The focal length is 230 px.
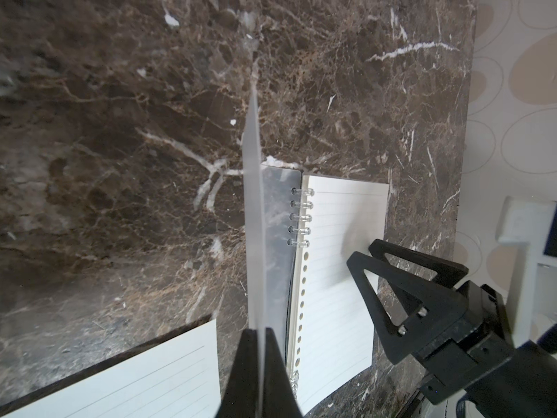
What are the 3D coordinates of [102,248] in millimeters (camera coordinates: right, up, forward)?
(-86, -18, 106)

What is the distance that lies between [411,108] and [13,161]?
1.207 feet

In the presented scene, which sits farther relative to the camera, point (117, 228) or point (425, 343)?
point (425, 343)

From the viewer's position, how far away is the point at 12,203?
0.083m

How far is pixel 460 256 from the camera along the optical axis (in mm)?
573

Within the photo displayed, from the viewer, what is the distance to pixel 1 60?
0.256ft

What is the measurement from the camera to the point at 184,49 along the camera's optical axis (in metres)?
0.122

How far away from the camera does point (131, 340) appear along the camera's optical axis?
0.119 meters

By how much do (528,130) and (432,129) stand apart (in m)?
0.256

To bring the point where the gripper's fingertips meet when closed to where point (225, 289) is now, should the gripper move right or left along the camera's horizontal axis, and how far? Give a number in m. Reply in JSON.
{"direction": "left", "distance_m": 0.027}

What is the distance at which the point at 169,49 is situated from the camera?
4.61 inches

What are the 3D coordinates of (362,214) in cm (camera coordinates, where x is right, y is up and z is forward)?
(8.7, -0.5, 25.8)

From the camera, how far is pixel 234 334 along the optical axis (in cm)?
16.5

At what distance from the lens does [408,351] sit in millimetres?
183

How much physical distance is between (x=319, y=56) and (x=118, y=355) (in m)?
0.234

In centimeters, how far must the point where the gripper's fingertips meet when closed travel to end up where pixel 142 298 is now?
7.0

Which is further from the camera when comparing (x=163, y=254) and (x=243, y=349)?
(x=163, y=254)

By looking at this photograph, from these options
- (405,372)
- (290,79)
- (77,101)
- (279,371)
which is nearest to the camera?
(279,371)

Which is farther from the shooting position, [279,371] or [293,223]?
[293,223]

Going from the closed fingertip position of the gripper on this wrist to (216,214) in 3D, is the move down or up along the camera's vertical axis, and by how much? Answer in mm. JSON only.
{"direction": "up", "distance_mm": 47}

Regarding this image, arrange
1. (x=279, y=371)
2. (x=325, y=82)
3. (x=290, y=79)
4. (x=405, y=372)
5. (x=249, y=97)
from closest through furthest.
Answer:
(x=279, y=371) → (x=249, y=97) → (x=290, y=79) → (x=325, y=82) → (x=405, y=372)

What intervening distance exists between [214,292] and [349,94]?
19.9 centimetres

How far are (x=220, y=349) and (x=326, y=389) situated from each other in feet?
0.511

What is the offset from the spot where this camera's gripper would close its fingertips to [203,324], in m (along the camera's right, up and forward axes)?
(-0.040, -0.020, 0.053)

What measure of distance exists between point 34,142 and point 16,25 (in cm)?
4.1

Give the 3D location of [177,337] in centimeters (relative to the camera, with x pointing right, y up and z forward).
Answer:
(-6.1, -7.2, 13.4)

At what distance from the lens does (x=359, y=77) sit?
0.231 metres
